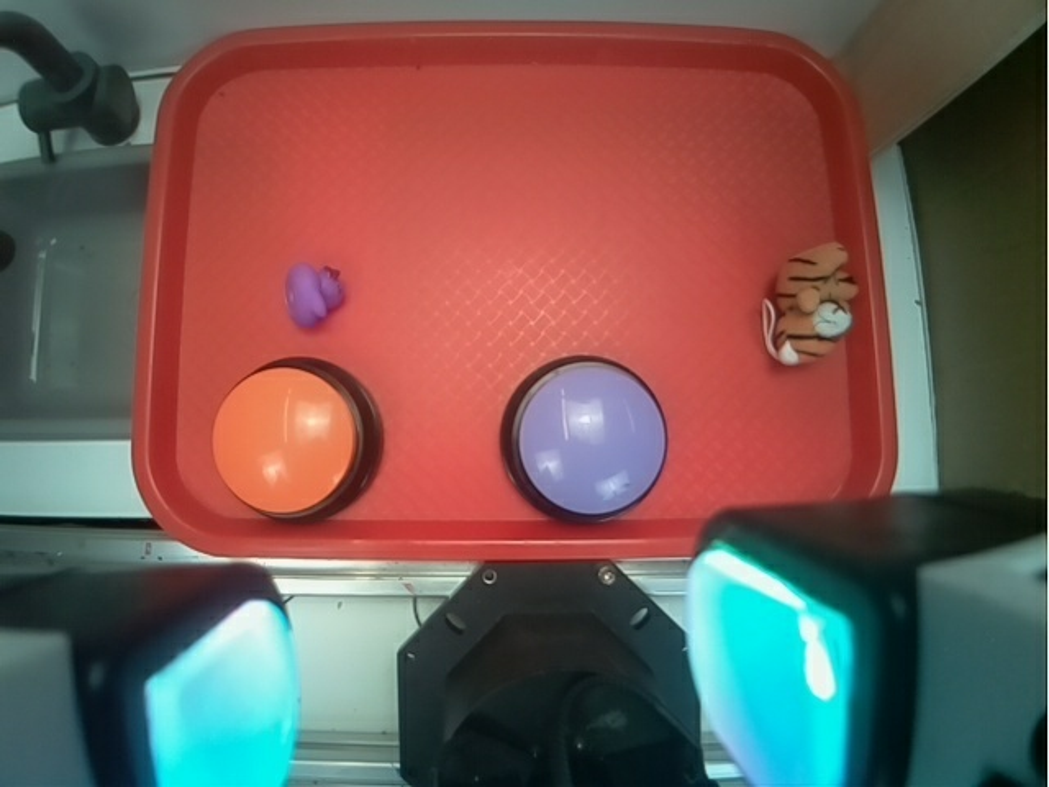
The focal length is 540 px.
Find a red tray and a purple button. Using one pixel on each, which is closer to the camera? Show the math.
Red tray: at (492, 182), depth ≈ 29.9 cm
Purple button: at (585, 438), depth ≈ 25.5 cm
Comparison: 25.5 < 29.9
Answer: purple button
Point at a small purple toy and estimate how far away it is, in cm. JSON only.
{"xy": [313, 294], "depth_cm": 26.9}
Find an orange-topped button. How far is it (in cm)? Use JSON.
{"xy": [292, 441], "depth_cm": 25.5}
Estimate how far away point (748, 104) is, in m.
0.305
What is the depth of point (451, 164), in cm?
30.0
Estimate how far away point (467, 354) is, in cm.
29.2
